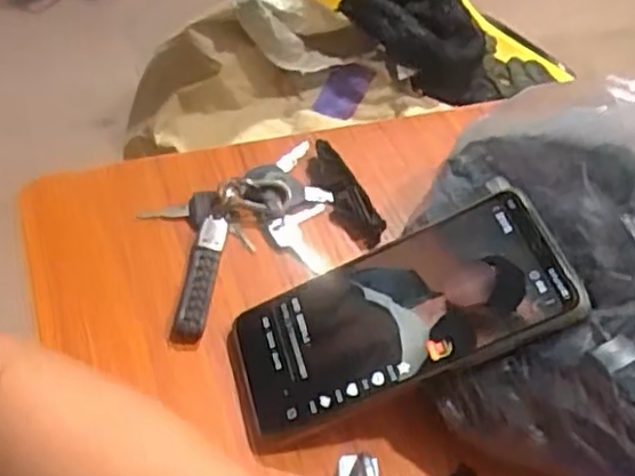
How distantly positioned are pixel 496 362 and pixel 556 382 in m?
0.027

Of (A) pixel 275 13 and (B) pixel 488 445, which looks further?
(A) pixel 275 13

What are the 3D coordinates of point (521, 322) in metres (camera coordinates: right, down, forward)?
(0.093, 0.039, 0.353)

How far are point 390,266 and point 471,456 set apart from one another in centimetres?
10.1

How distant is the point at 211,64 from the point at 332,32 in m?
0.164

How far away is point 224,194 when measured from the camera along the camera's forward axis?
451 millimetres

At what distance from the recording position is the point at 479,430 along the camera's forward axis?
14.40 inches

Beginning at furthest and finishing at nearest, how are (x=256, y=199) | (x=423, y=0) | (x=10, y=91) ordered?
(x=10, y=91) > (x=423, y=0) > (x=256, y=199)

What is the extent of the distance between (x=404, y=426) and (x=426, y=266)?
80 mm

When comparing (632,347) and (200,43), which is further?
(200,43)

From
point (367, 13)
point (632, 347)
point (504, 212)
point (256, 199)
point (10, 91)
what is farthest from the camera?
point (10, 91)

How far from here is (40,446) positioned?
0.911 ft

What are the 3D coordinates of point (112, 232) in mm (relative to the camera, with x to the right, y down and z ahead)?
(-128, -4, 456)

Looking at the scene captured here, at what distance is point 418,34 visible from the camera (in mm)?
911

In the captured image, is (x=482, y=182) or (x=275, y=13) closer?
(x=482, y=182)

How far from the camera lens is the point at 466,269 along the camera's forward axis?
14.75 inches

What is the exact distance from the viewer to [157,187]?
0.458m

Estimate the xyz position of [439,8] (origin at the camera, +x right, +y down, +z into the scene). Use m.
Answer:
(0.159, -0.304, 1.003)

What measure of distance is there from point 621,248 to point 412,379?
12.2cm

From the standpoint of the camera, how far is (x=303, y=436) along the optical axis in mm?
369

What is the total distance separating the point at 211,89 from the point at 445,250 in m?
0.556

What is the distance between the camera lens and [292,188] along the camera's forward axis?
484 mm

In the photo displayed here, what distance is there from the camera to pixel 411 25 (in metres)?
0.920
